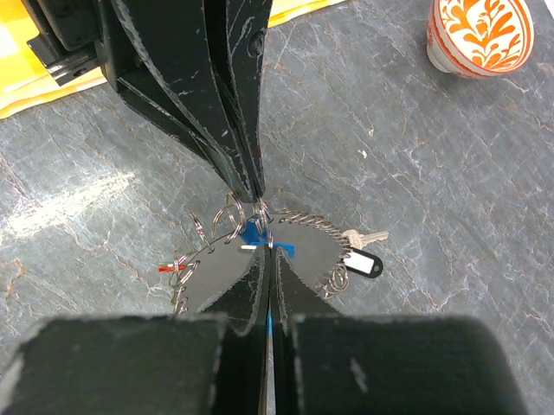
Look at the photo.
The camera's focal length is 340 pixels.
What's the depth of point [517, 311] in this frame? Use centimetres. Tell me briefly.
Measured from the camera, point [517, 311] is 35.8 centimetres away.

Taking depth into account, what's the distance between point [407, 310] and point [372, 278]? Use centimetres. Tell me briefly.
As the crow flies, point [407, 310] to point [372, 278] is 4.8 centimetres.

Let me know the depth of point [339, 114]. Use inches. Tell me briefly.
The z-distance from the camera to point [339, 114] is 13.4 inches.

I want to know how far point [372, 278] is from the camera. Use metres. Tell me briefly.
The distance between the lens and point [372, 278] is 0.322 metres.

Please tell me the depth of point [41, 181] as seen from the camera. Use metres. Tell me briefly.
The z-distance from the camera to point [41, 181] is 0.265 metres.

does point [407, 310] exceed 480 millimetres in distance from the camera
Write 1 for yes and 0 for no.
0

